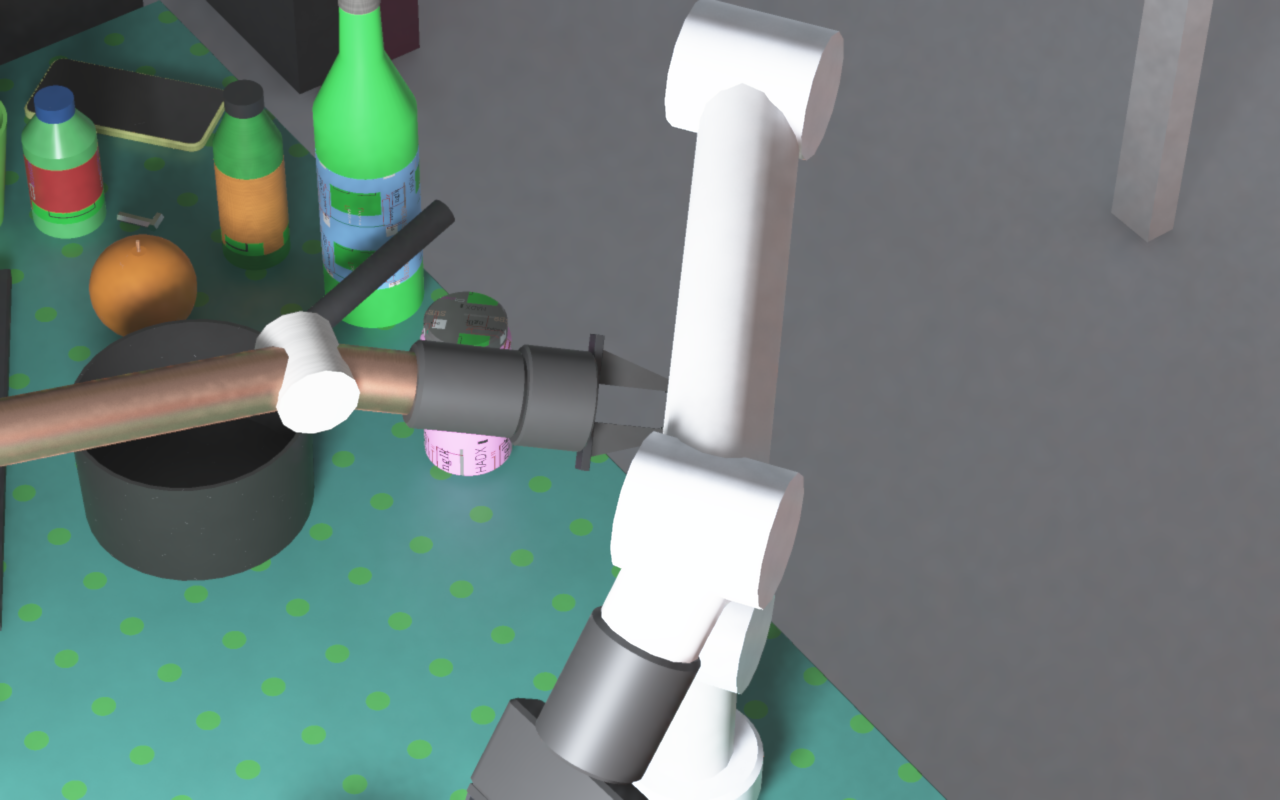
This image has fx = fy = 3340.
the bottle @ column 250, row 181 grasp width = 0.05m
true distance the pot @ column 217, row 452 to the phone @ column 138, row 104 = 0.40m
